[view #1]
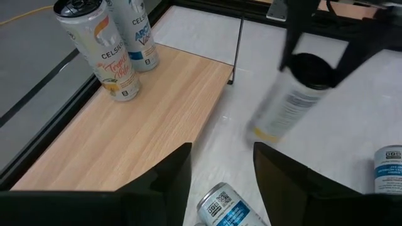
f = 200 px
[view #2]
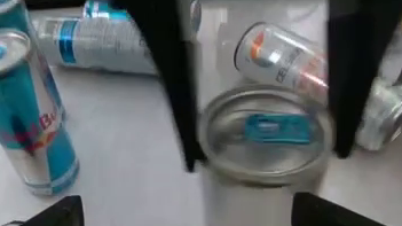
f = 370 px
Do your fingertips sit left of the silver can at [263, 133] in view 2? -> yes
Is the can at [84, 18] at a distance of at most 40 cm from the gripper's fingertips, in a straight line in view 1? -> yes
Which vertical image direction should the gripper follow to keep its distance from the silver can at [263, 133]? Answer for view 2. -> down
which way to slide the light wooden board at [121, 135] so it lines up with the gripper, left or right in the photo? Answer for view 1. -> right
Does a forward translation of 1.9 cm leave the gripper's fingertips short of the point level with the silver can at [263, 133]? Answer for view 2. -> yes
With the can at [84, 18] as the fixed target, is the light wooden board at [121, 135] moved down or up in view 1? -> up
